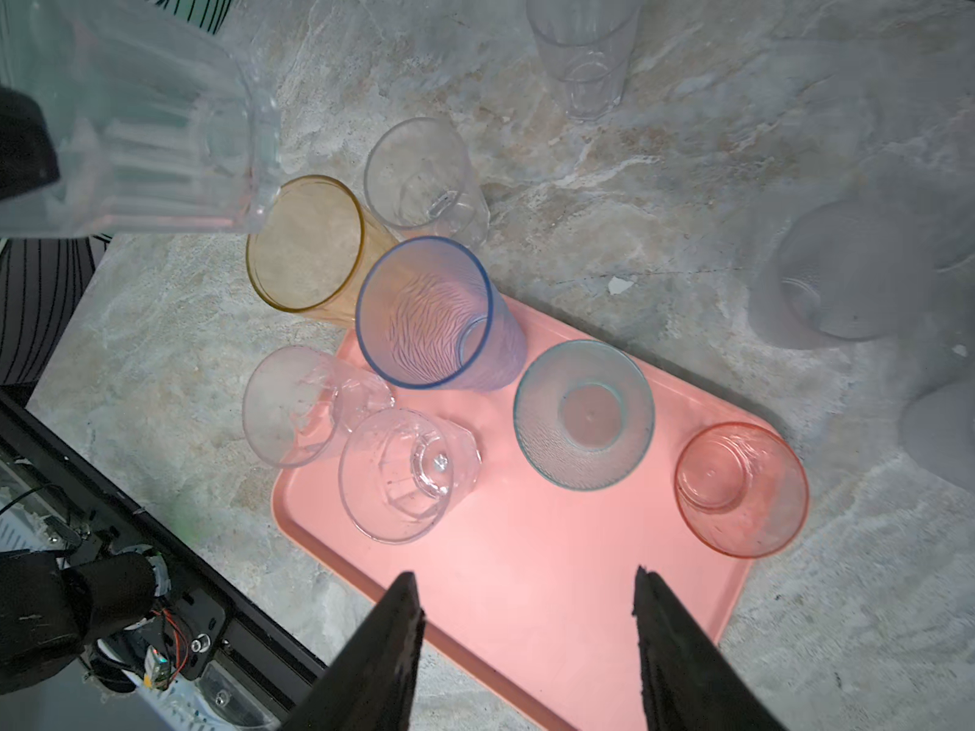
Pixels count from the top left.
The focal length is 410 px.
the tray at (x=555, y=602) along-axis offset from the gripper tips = 0.15 m
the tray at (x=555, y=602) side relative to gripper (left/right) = right
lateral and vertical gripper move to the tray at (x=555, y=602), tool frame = right by 0.03 m; down by 0.22 m
